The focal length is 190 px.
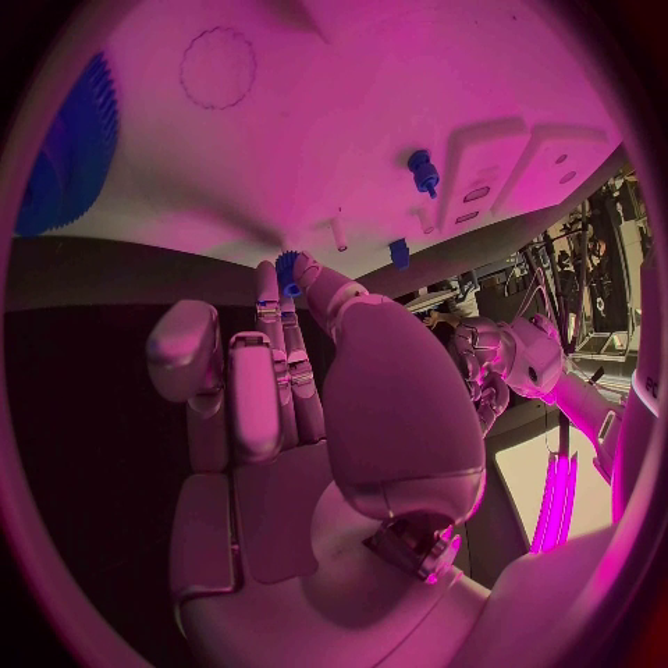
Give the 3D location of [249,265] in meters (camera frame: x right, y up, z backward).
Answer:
(-0.070, 0.049, -0.152)

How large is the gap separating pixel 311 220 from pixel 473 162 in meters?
0.112

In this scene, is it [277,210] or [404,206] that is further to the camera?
[404,206]

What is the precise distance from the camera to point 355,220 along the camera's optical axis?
0.444 ft

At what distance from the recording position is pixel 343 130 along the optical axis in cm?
6.2

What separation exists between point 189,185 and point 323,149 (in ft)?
0.206

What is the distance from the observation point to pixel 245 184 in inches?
2.94

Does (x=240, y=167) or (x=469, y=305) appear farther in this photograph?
(x=469, y=305)

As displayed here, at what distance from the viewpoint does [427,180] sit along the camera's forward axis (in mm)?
81

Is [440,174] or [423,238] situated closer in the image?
[440,174]

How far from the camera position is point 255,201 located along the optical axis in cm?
8.8

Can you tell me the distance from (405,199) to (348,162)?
6.3cm

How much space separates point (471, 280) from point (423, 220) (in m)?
1.321

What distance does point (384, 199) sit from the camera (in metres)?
0.117

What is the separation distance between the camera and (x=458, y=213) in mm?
132

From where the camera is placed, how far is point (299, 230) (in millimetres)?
127

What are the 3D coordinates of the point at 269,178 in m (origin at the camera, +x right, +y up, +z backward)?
(-0.029, 0.061, -0.077)
